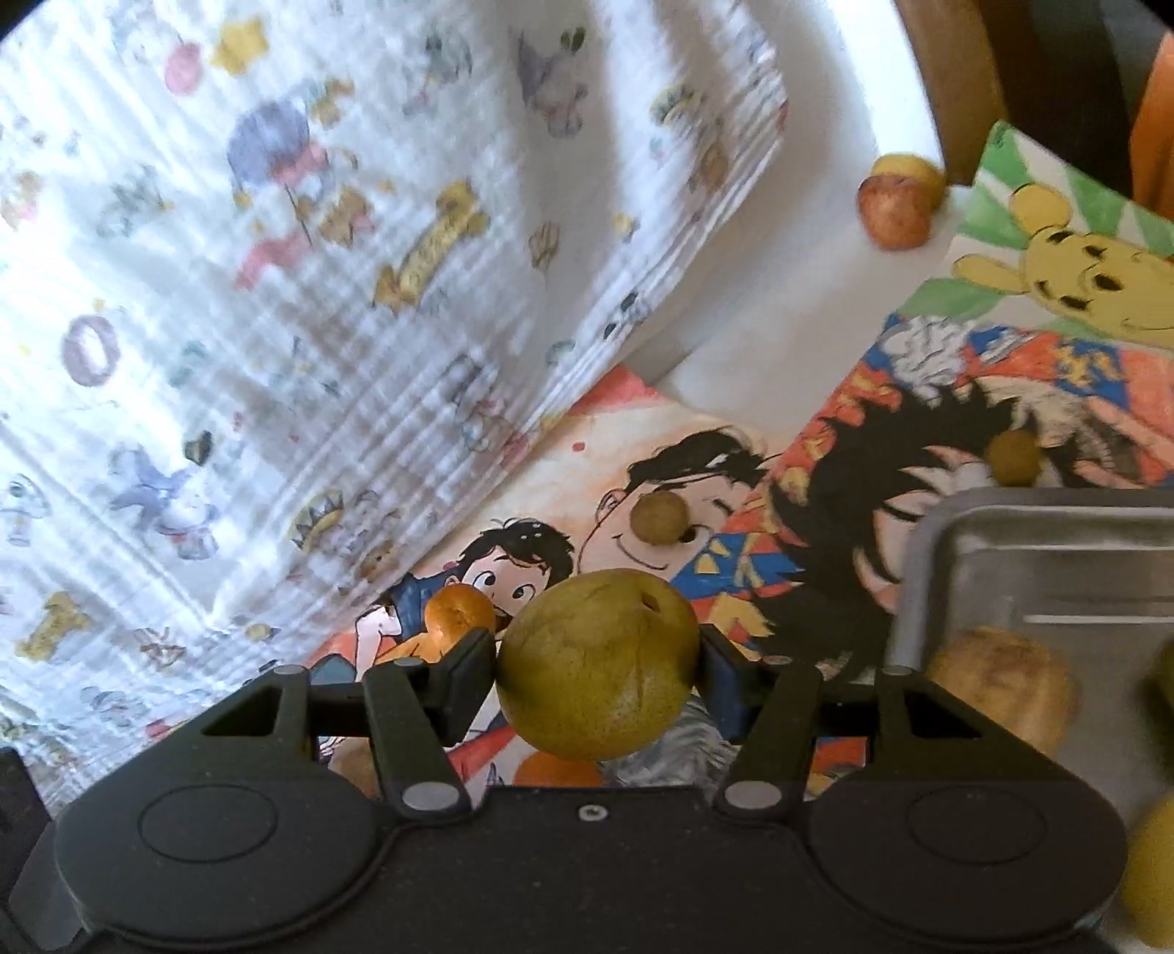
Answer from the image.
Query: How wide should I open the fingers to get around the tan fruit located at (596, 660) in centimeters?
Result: 4.6 cm.
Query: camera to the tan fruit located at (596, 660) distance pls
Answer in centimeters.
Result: 11.4 cm.
